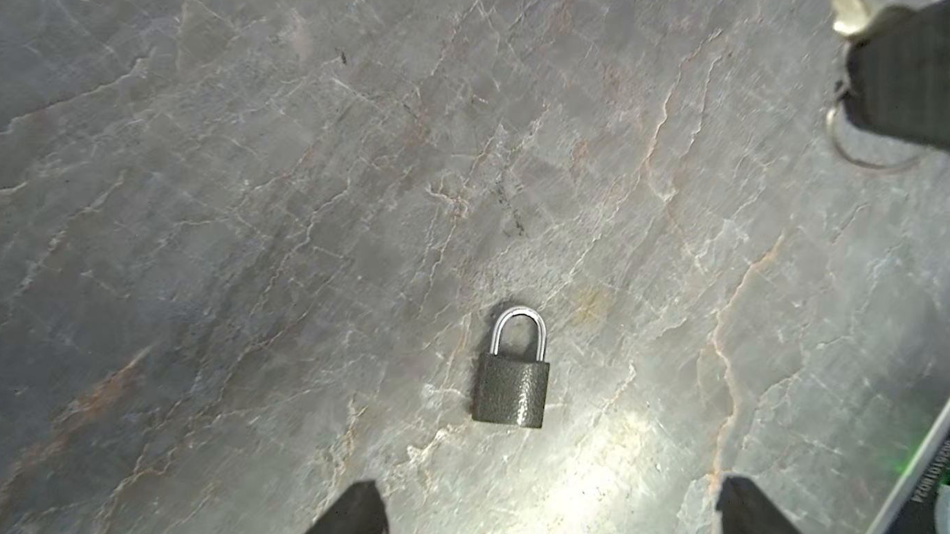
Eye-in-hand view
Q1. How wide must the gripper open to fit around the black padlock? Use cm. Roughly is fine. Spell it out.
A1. Three centimetres.

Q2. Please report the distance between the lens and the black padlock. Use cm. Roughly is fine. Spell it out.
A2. Twenty-one centimetres.

